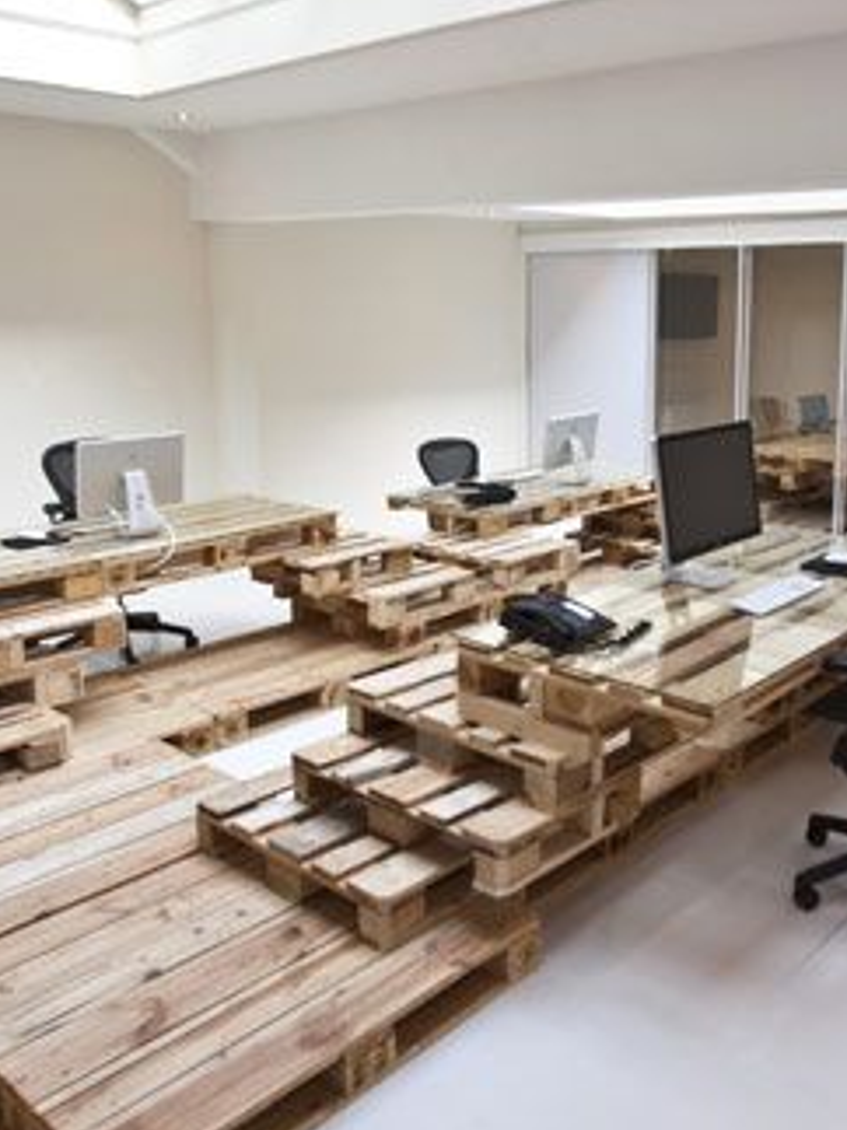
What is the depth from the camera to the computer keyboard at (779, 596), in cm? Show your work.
Edges: (740, 611), (816, 576)
True size across the line of sight ≈ 28.7 cm
Apparent size = sqrt((816 - 740)^2 + (611 - 576)^2) = 84 px
Focal length ≈ 1050 px
Depth = focal length * true size / apparent size = 1050 * 28.7 / 84 = 358.8 cm
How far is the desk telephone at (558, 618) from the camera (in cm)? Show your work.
Edges: (502, 605), (612, 638)
True size across the line of sight ≈ 34.2 cm
Apparent size = sqrt((612 - 502)^2 + (638 - 605)^2) = 115 px
Depth = focal length * true size / apparent size = 1050 * 34.2 / 115 = 312.3 cm
